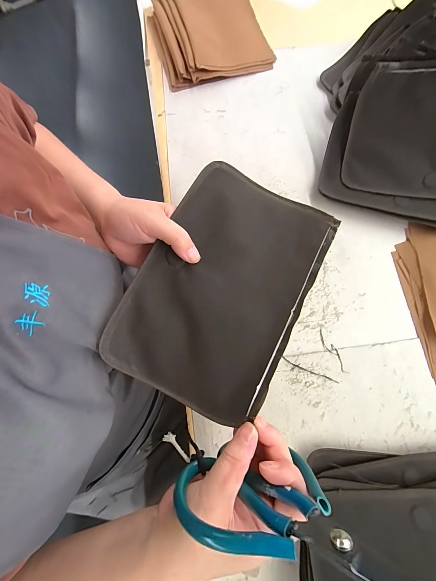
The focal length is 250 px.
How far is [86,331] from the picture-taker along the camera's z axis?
0.21 metres

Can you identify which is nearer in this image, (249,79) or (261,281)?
(261,281)

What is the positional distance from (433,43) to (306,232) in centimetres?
37.5

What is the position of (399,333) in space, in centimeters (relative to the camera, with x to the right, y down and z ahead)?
(23.5, 5.6, 31.7)

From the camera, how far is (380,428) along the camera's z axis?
0.960 feet

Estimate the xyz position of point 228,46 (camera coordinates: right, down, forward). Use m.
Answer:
(0.018, -0.417, 0.419)

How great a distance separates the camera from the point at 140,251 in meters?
0.26

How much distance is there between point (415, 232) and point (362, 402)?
24.7 centimetres

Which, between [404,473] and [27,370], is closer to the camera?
[27,370]

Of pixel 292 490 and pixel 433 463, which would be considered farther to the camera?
pixel 433 463

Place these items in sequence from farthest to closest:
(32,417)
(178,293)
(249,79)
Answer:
1. (249,79)
2. (178,293)
3. (32,417)

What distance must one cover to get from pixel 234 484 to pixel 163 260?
0.613ft

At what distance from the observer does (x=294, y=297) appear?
22.4 centimetres

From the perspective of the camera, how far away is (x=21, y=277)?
16.7 cm

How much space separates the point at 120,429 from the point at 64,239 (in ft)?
0.69

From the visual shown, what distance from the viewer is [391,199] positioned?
13.54 inches

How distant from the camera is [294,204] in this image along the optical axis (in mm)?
260

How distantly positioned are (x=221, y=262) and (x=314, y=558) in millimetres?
303

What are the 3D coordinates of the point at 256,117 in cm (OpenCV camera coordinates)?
(6.3, -28.2, 40.1)

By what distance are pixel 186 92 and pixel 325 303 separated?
0.42 metres

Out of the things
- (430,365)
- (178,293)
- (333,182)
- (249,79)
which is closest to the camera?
(178,293)

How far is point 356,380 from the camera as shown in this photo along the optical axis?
1.000 ft

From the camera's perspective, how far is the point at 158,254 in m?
0.23
